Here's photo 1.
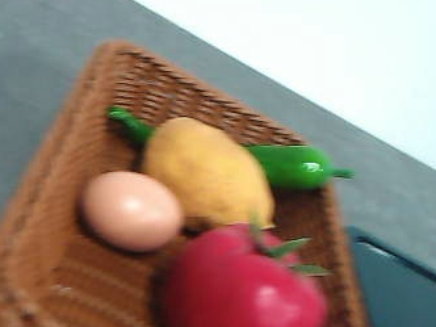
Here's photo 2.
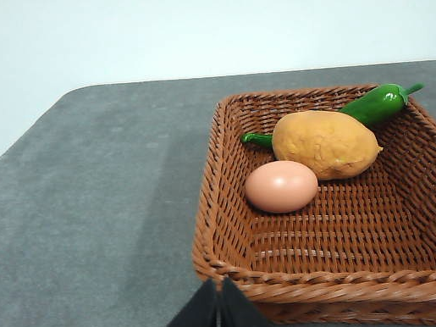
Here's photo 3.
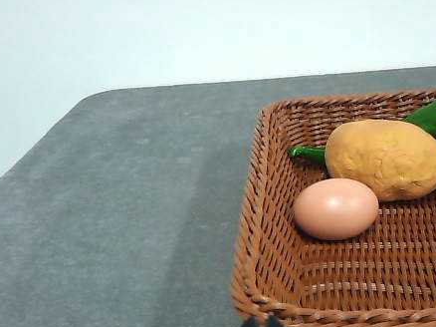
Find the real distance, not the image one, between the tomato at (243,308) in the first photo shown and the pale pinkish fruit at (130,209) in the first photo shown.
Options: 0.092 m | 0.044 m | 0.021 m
0.092 m
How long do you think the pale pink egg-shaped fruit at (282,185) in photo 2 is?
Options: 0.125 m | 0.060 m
0.060 m
